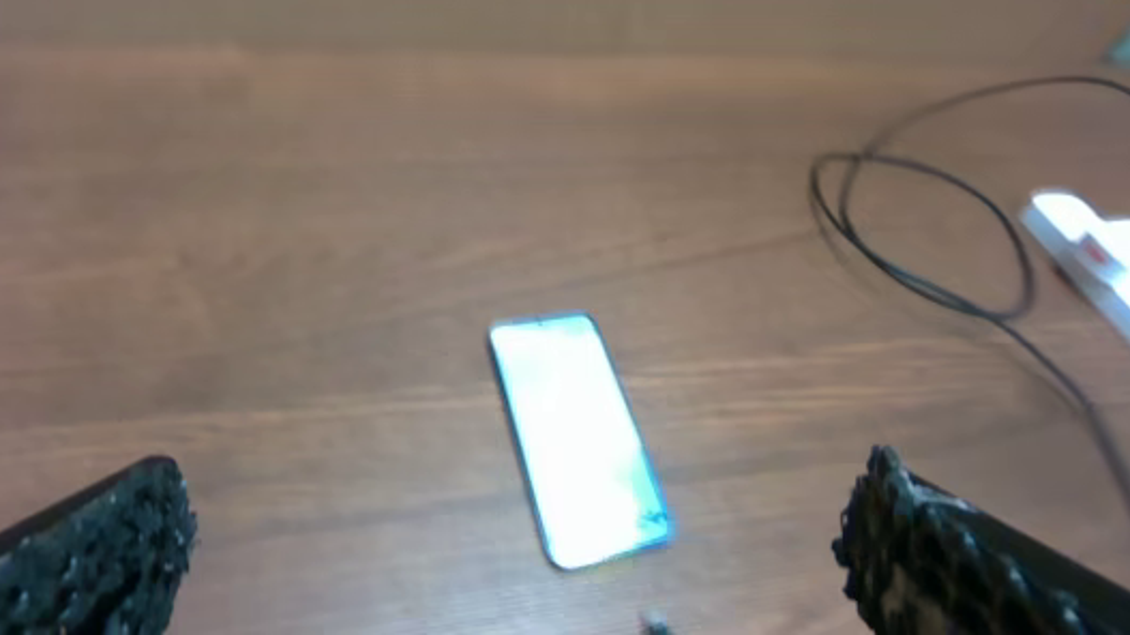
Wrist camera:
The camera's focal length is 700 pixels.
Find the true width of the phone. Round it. 8 cm
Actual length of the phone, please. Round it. It comes to about 16 cm.
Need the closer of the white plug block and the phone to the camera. The phone sits closer.
